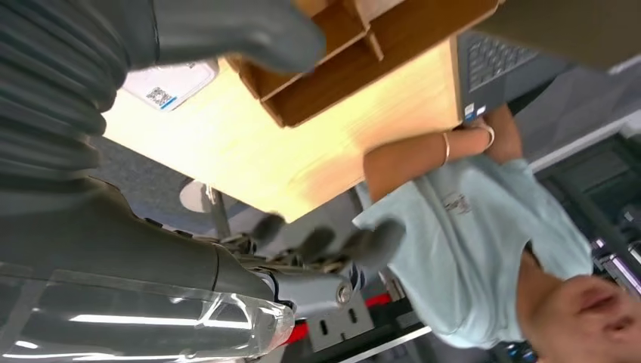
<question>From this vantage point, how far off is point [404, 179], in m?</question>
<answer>0.530 metres</answer>
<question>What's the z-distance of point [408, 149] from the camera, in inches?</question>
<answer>20.7 inches</answer>
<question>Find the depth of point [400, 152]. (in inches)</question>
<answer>20.7 inches</answer>
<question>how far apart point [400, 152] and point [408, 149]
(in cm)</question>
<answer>1.4 centimetres</answer>
